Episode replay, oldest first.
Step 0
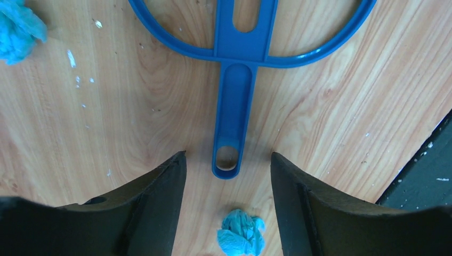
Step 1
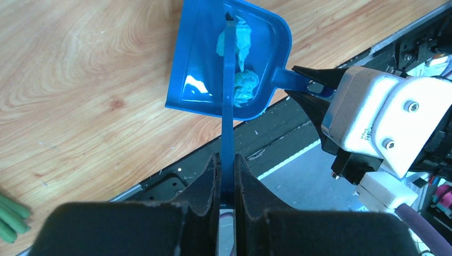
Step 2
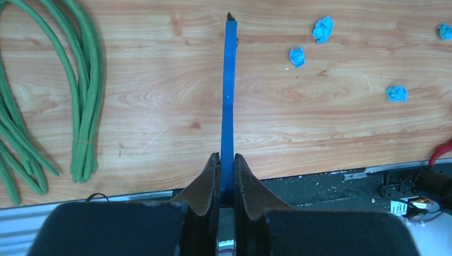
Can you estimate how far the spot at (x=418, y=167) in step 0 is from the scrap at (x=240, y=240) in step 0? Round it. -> ~5in
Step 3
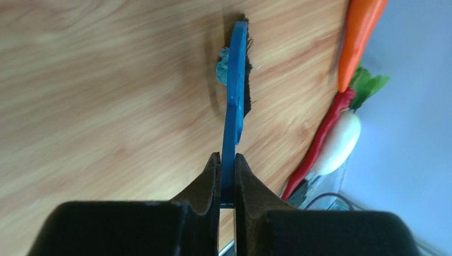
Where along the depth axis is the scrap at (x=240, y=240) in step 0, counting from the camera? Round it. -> ~6in
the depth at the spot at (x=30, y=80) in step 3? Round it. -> ~5in
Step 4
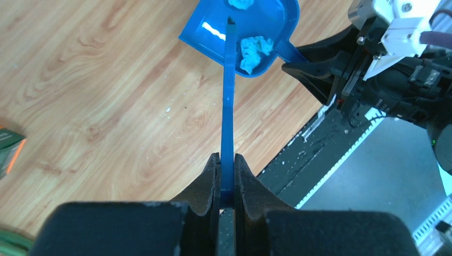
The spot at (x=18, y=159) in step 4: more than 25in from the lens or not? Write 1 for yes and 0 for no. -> 0
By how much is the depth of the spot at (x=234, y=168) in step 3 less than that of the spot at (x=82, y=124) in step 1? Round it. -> 6in
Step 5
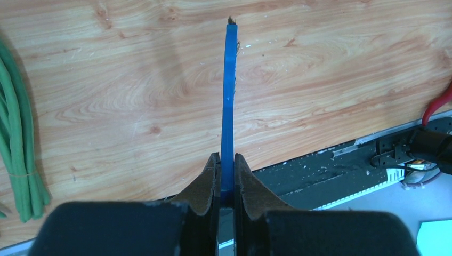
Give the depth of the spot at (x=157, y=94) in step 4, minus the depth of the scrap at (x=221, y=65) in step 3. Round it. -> 7in
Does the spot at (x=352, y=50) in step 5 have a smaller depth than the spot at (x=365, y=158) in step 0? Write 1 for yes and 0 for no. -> 0
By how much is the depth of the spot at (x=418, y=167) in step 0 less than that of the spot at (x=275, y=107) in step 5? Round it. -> 10in
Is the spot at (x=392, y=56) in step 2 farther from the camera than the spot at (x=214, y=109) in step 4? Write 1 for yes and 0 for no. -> 1
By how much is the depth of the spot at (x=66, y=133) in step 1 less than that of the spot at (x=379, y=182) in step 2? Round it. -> 10in
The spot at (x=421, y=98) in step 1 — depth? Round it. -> ~4in
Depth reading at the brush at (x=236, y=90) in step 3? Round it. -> ~6in
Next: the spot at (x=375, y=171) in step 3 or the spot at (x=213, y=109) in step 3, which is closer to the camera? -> the spot at (x=213, y=109) in step 3
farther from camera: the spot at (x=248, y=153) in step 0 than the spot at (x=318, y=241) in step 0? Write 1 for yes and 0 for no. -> 1
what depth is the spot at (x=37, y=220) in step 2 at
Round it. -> ~15in
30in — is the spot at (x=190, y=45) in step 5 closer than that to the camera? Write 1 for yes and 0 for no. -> 1
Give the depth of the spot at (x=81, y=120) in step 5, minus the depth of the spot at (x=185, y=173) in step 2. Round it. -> -4in
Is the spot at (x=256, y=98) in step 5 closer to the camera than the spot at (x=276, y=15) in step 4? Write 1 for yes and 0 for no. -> 0
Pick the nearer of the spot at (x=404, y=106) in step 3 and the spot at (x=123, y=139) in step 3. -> the spot at (x=123, y=139) in step 3
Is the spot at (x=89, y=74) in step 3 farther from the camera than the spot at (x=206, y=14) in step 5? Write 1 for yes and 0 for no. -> 0
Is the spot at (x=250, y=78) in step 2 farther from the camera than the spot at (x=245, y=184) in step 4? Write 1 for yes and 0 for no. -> 1
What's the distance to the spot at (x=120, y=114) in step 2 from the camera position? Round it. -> ~15in
